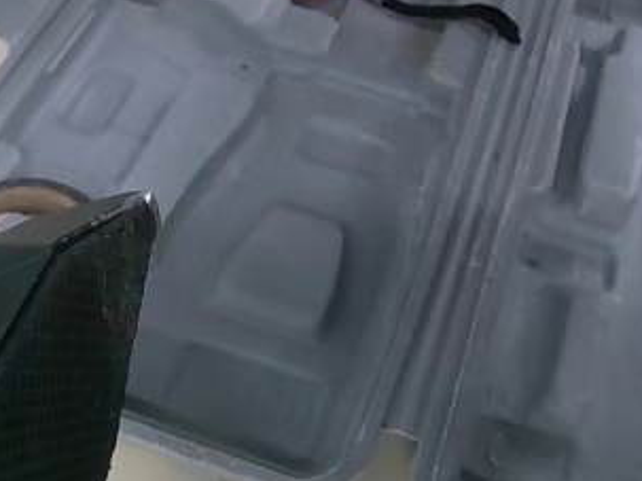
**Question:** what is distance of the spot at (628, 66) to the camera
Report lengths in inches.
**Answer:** It's about 9.2 inches away.

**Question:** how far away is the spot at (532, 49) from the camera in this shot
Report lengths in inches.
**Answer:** Looks like 9.1 inches.

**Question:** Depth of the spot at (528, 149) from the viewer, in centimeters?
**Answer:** Looks like 21.6 centimeters.

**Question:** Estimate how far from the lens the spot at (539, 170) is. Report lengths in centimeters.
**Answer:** I'd estimate 21.6 centimeters.

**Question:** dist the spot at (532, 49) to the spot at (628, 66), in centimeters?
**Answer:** That's roughly 2.9 centimeters.

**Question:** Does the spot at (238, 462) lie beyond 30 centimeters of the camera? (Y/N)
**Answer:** N.

